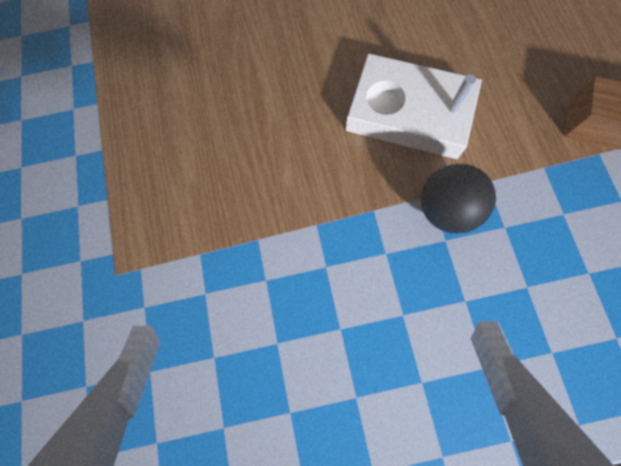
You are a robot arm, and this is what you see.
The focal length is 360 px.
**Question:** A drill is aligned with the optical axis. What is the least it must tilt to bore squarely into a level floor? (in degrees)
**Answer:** 15

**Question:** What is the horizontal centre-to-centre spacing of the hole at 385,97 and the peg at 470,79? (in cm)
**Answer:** 4.2

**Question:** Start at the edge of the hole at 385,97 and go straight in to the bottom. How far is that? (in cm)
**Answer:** 1.1

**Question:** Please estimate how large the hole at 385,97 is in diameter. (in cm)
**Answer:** 2.5

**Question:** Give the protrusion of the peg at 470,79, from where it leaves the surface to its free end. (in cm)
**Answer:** 2.8

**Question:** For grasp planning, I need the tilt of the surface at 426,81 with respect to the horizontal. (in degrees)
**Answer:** 0

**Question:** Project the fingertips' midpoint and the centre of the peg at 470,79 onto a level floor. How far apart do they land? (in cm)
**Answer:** 15.8

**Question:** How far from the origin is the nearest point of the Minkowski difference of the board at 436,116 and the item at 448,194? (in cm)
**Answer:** 1.7

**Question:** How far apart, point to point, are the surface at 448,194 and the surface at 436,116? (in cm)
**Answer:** 6.3

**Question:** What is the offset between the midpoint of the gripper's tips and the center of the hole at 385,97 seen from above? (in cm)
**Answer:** 14.9

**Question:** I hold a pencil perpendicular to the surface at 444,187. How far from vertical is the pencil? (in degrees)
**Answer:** 37

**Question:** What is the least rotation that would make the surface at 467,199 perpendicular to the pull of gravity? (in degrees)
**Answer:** 22

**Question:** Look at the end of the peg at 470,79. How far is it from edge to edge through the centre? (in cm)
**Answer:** 0.6

